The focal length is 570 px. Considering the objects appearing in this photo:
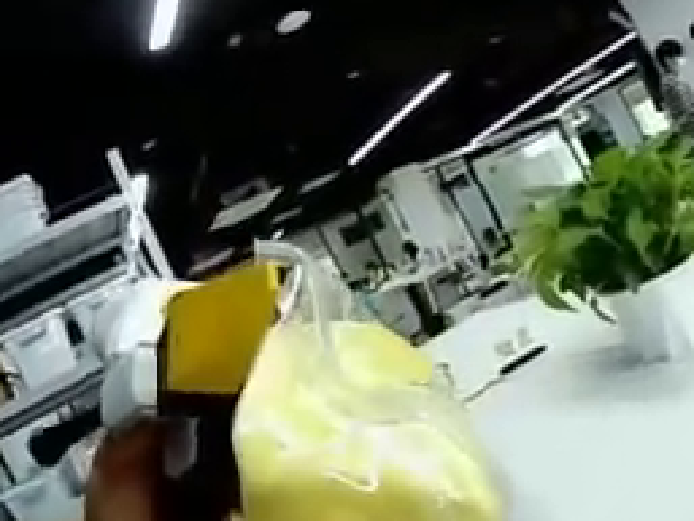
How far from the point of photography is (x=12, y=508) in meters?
1.742

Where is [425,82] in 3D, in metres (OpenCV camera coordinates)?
(0.763, -1.763, 5.384)

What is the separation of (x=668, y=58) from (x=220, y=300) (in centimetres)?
466.4

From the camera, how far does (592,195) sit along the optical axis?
732 mm

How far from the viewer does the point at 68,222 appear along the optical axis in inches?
82.78

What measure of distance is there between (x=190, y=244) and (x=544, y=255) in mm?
4863

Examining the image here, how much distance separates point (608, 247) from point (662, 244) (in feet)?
0.258

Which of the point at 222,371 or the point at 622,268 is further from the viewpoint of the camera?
the point at 622,268

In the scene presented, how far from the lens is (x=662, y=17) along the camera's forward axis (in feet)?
14.931

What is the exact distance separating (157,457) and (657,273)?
0.719 m

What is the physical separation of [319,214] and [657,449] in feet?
17.517

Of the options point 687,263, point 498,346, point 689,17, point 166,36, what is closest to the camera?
point 687,263

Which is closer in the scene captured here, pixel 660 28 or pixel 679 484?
pixel 679 484

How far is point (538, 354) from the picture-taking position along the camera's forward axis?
1.124 meters

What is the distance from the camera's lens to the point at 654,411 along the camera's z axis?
2.031 feet

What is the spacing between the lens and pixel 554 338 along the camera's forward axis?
117.3 cm

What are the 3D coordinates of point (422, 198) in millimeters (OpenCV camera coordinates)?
(754, -627, 5648)

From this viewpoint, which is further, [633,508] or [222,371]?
[633,508]

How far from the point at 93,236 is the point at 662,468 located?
2368 millimetres

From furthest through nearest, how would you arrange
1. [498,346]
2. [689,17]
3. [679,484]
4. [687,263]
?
[689,17], [498,346], [687,263], [679,484]

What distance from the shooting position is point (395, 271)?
5.710m

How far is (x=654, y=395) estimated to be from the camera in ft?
2.156

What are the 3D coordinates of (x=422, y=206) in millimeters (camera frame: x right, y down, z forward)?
(752, -544, 5640)
